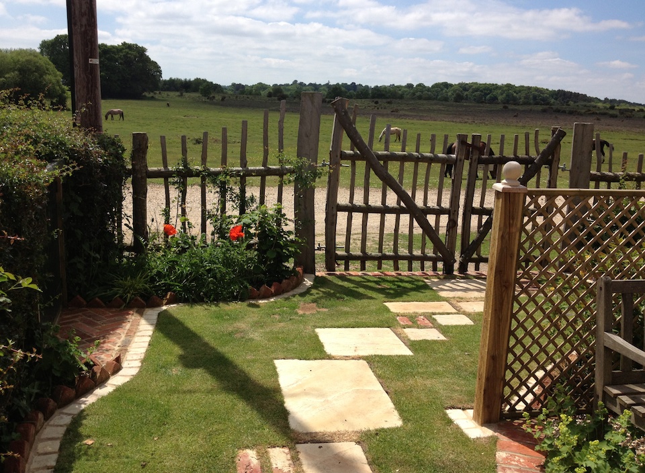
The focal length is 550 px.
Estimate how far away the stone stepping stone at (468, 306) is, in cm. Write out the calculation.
Opposite edges: (457, 305), (484, 305)
Physical size ~ 29.8 cm
Size in pixels = 484 - 457 = 27 px
Depth = focal length * physical size / size in pixels = 550 * 29.8 / 27 = 607.0 cm
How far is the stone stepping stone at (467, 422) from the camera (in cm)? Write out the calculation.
Opposite edges: (445, 410), (495, 435)
Physical size ~ 35.1 cm
Size in pixels = sqrt((495 - 445)**2 + (435 - 410)**2) = 56 px
Depth = focal length * physical size / size in pixels = 550 * 35.1 / 56 = 344.7 cm
